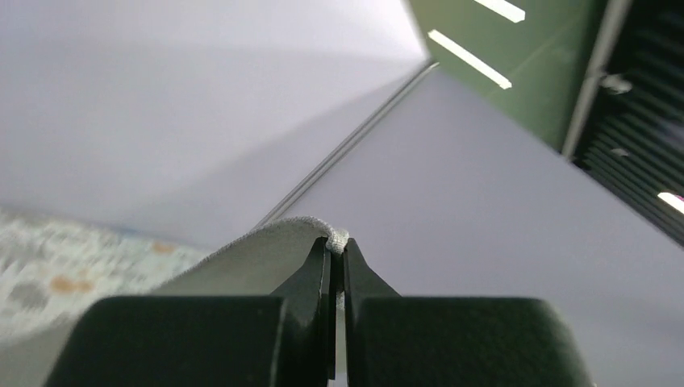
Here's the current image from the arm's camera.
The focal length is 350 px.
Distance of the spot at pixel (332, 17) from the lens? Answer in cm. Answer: 78.1 centimetres.
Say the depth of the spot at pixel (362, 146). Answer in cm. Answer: 113.9 centimetres.
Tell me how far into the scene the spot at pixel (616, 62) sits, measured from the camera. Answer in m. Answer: 1.463 metres.
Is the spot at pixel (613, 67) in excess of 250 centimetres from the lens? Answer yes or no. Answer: No.
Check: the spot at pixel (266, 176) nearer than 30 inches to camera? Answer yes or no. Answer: No.
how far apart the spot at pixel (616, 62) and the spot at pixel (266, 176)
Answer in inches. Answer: 60.9 inches.
